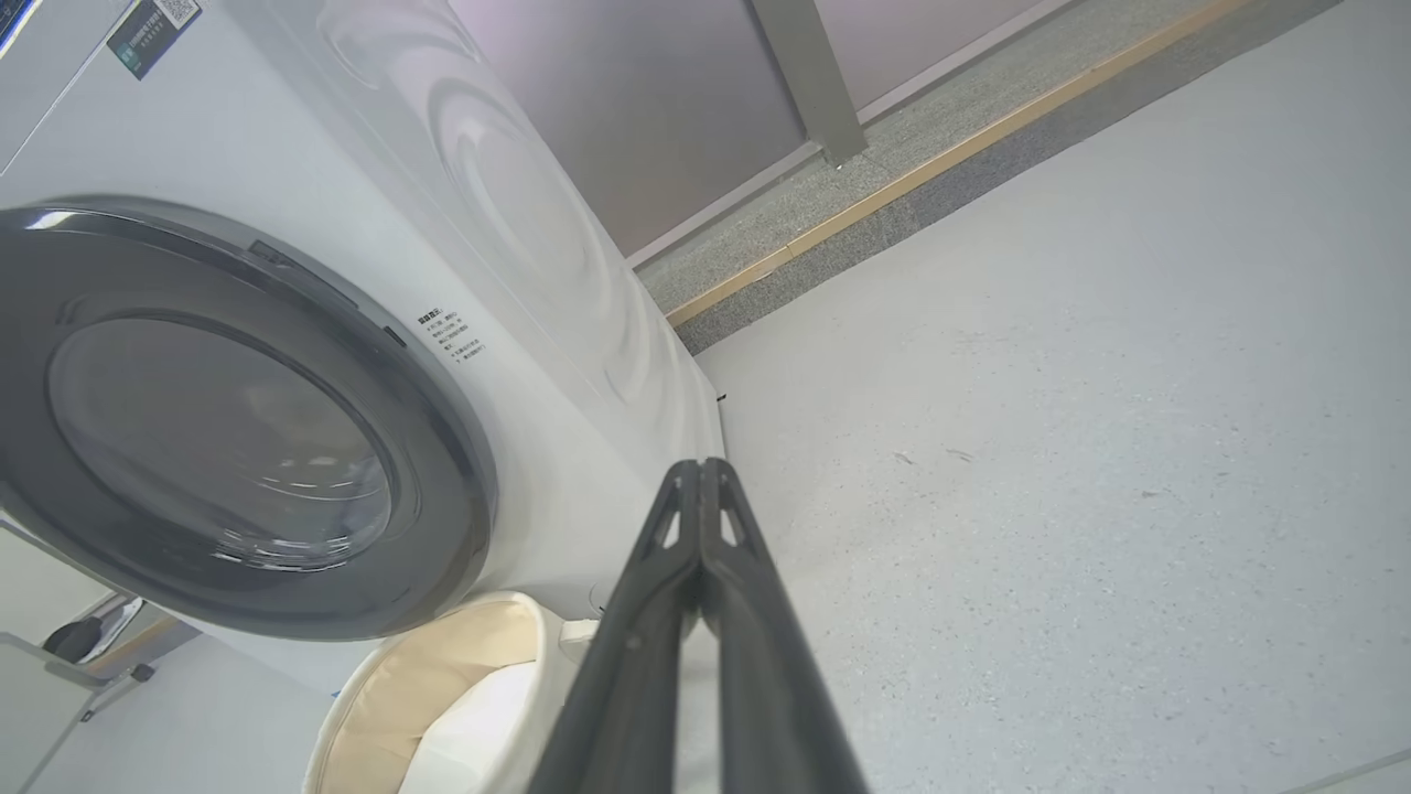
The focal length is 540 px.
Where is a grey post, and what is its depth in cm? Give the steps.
Pixel: (809, 78)
Edge pixels: (786, 86), (837, 63)
Apparent span = sqrt((837 - 786)^2 + (86 - 63)^2) = 56 px
Real span: about 11.1 cm
Depth = focal length * real span / apparent span = 540 * 11.1 / 56 = 107.0 cm
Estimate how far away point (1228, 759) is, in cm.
33.9
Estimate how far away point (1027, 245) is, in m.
0.861
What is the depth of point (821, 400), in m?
0.843
